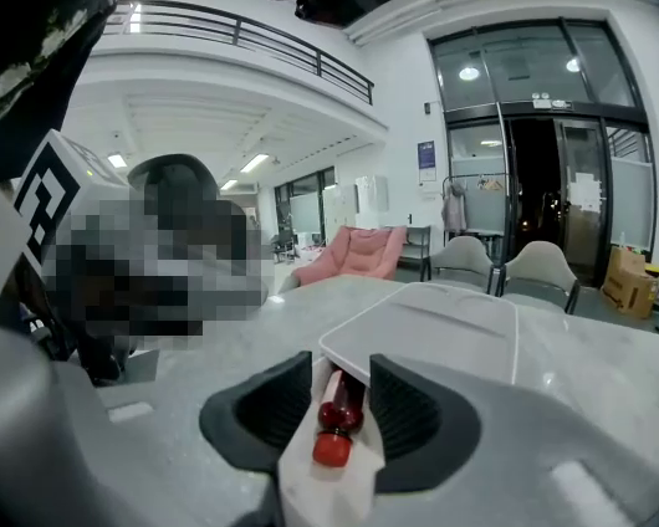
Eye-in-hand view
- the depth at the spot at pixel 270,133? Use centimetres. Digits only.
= 290.2
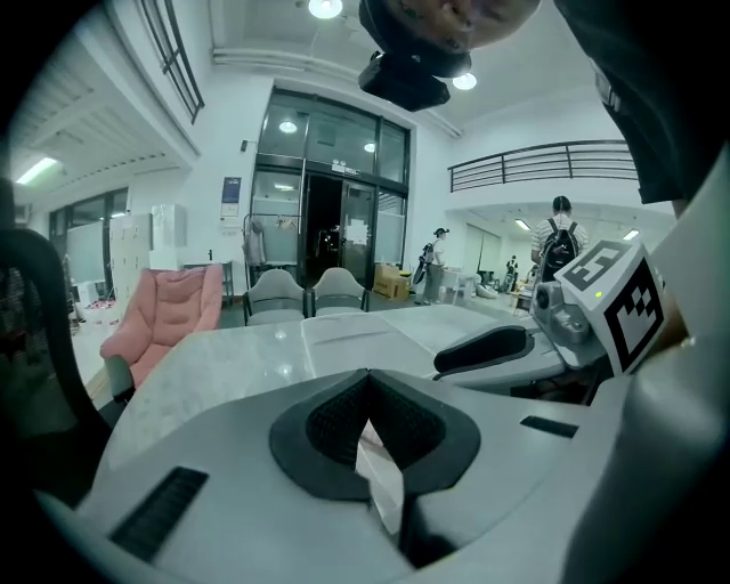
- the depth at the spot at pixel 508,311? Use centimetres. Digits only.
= 360.3
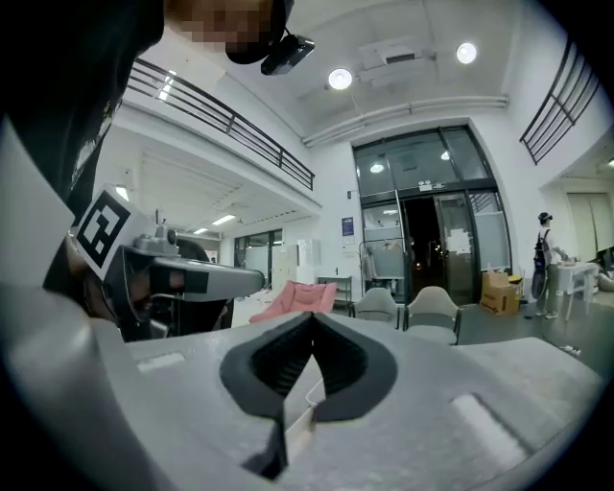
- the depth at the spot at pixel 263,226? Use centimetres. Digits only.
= 505.0
